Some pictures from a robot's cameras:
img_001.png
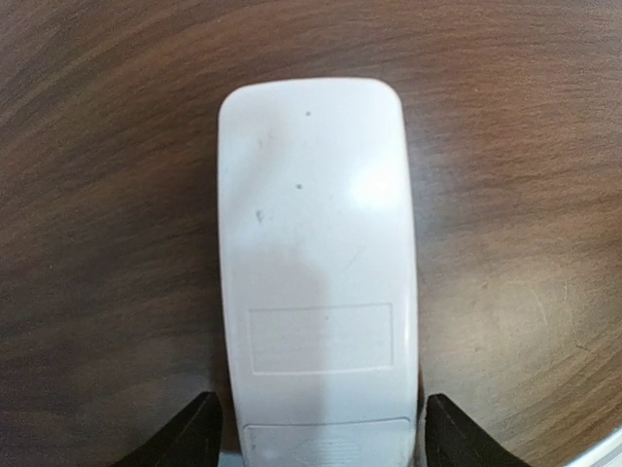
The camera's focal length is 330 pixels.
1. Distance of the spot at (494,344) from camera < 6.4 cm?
no
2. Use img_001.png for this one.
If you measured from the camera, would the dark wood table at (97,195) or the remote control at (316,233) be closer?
the remote control
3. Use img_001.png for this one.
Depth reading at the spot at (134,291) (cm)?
about 10 cm
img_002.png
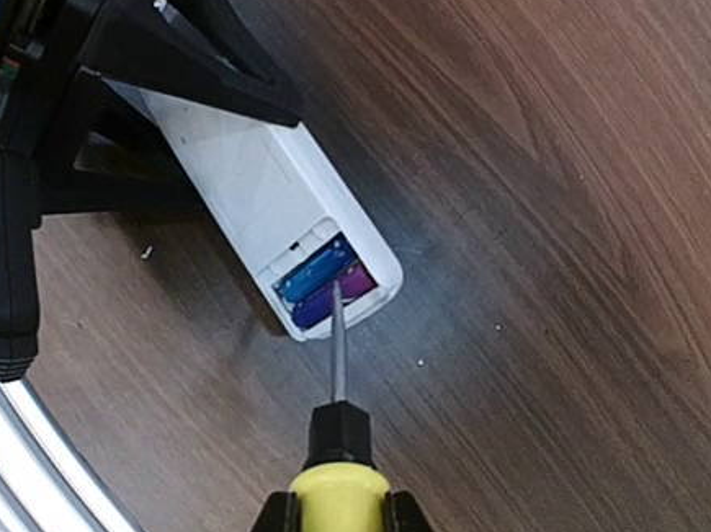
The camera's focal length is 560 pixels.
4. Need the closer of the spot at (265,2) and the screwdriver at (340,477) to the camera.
the screwdriver at (340,477)
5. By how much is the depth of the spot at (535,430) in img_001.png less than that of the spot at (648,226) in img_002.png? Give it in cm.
19 cm
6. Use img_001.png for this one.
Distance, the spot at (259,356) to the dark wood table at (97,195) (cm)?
about 9 cm
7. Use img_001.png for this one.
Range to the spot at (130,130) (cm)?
about 11 cm
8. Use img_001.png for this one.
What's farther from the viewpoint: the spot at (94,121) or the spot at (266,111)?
the spot at (94,121)
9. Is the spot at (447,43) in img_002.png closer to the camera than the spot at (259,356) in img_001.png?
no
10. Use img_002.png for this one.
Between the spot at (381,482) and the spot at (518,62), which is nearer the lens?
the spot at (381,482)
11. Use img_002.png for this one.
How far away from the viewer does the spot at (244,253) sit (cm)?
about 21 cm
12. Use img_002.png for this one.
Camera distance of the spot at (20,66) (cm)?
about 13 cm
